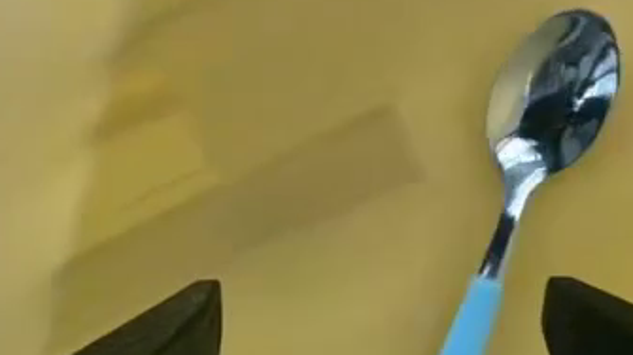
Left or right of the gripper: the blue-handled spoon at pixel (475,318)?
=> Confirmed: right.
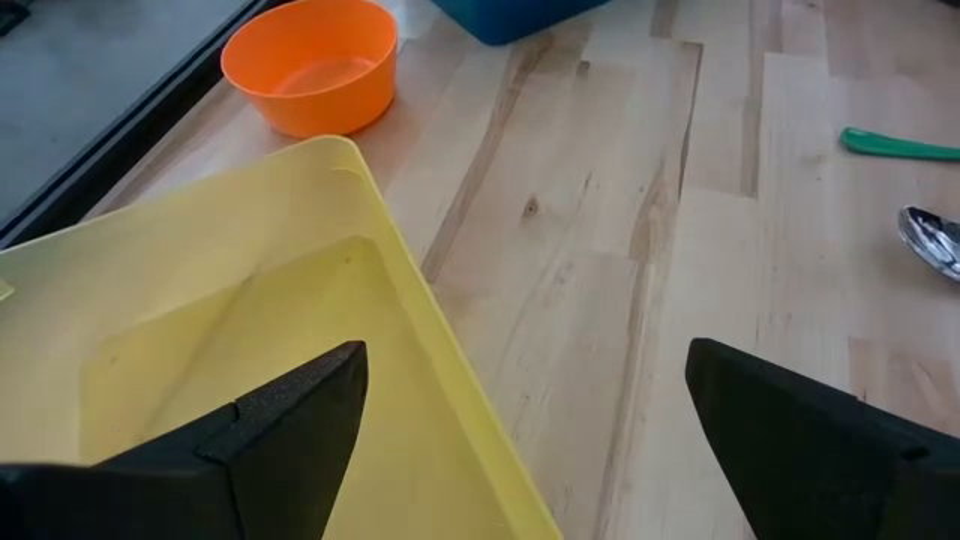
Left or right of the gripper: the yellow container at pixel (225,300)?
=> Confirmed: left.
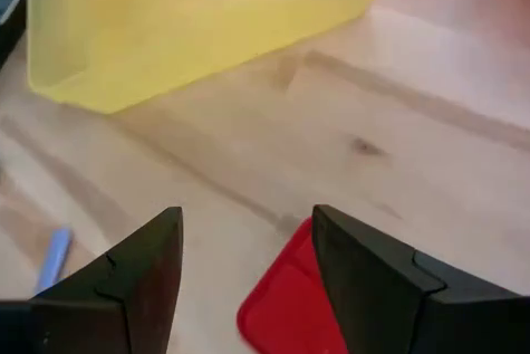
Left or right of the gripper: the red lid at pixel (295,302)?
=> Confirmed: right.
